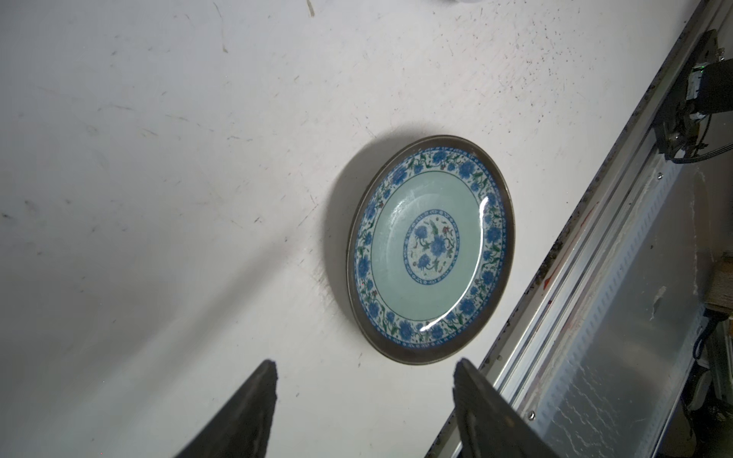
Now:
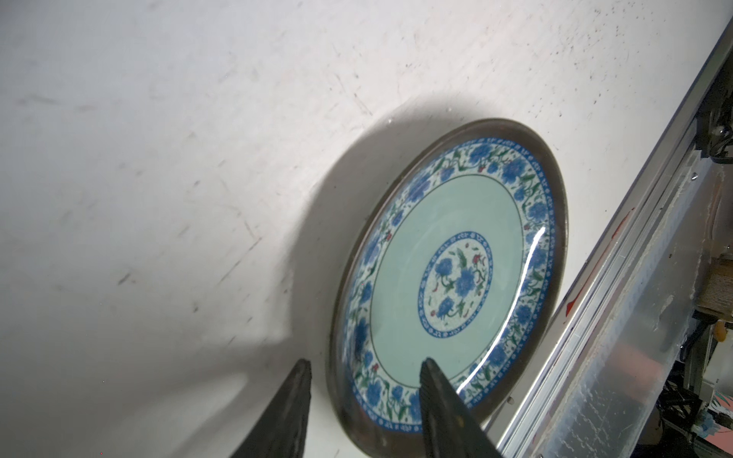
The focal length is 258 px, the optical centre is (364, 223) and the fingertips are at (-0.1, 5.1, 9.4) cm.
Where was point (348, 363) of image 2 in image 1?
[356, 280]
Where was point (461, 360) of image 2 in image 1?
[439, 305]
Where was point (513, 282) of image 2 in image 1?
[477, 252]
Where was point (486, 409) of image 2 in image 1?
[459, 343]
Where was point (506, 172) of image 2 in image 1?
[461, 170]
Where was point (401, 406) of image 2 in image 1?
[393, 326]
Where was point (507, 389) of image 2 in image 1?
[476, 333]
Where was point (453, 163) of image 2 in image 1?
[421, 162]
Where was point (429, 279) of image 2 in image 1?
[410, 239]
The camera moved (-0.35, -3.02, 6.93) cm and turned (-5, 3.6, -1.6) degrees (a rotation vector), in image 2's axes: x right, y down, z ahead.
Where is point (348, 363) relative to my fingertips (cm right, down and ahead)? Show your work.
In image 1: (356, 280)
Lens distortion: small
Corrected for the turn = (356, 280) rotated by (5, -3.6, 1.6) degrees = (339, 256)
Parallax in y = 256 - 363 = -107 px
Pixels from centre = 256 - 223 = 33 px
Depth = (focal length * move down - pixels from centre * move ahead) / parallax = (258 * (-3.02) - 33 * 6.93) / (-107) = (-779.16 - 228.69) / (-107) = -1007.85 / (-107) = 9.4 cm
Right of the camera: about -0.6 cm
Down from the camera: about 4.8 cm
From the fingertips = (right, down, depth) - fingertips = (-0.6, 4.8, 9.4) - (-0.1, 5.1, 9.4) = (-0.5, -0.3, 0.0) cm
If I closed now, would that point be between the fingertips? yes
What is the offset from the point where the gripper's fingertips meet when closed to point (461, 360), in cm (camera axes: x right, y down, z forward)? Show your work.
In image 1: (439, 305)
Lens distortion: small
Corrected for the turn = (439, 305) rotated by (5, -3.6, 1.6) degrees = (418, 281)
Parallax in y = 281 - 360 = -79 px
Pixels from centre = 281 - 223 = 58 px
Depth = (focal length * move down - pixels from centre * move ahead) / parallax = (258 * (-3.02) - 58 * 6.93) / (-79) = (-779.16 - 401.94) / (-79) = -1181.1 / (-79) = 15.0 cm
Right of the camera: about 5.6 cm
Down from the camera: about 7.4 cm
From the fingertips = (right, down, depth) - fingertips = (5.6, 7.4, 15.0) - (-0.1, 5.1, 9.4) = (5.7, 2.3, 5.6) cm
If I closed now, would that point be between the fingertips? no
